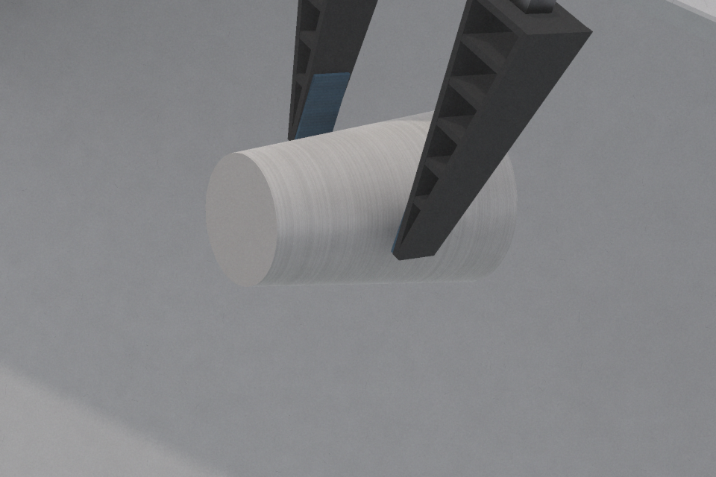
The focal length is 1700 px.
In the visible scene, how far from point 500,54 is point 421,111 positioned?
132.9cm

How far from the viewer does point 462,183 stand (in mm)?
594

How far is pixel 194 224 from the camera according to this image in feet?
6.070

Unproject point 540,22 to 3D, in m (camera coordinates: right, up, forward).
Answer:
(0.059, 0.070, 0.549)

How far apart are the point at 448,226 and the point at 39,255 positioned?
1283 mm

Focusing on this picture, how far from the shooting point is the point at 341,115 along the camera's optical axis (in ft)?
6.188

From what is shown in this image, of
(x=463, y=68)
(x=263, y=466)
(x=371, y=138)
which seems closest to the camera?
(x=463, y=68)

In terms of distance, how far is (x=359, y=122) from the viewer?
188.4cm

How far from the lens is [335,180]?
61.5 centimetres

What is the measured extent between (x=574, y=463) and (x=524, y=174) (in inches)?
12.68

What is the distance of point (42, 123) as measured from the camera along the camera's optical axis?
1884 millimetres

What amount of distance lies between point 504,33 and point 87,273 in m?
1.309

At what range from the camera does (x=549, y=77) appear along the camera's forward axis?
22.24 inches

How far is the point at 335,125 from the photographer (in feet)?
6.177

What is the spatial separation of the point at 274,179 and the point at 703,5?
0.461 metres

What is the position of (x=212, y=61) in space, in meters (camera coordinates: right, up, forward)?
(-0.163, 0.199, 1.905)

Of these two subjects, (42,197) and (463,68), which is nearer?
(463,68)

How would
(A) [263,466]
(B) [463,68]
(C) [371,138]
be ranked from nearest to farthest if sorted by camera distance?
(B) [463,68] → (C) [371,138] → (A) [263,466]

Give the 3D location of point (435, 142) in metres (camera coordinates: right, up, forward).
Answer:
(0.027, 0.033, 0.592)

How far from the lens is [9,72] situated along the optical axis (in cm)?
190.1

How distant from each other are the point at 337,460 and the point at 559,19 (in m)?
1.261

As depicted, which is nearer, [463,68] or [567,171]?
[463,68]
